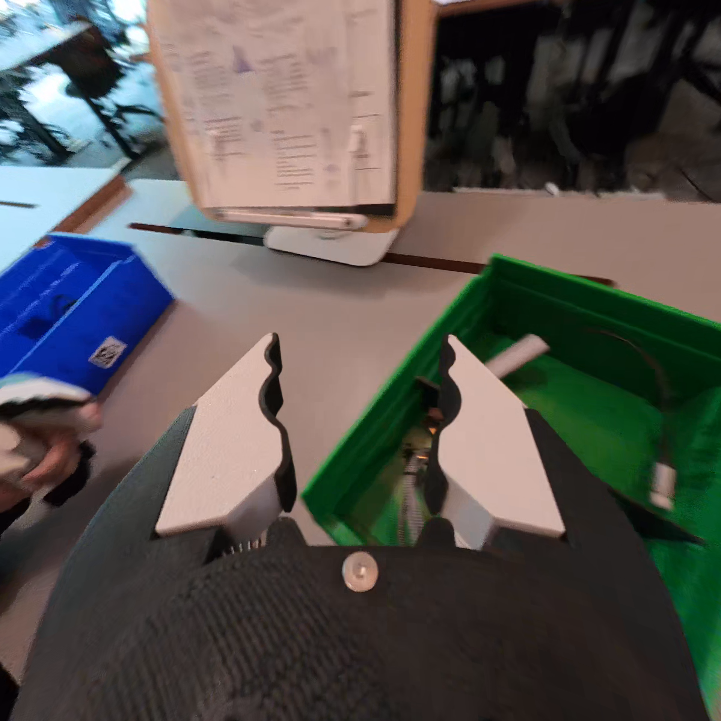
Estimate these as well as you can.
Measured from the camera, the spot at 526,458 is 73 mm away.
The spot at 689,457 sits 228 mm from the camera.
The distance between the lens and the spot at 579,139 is 1518 mm.
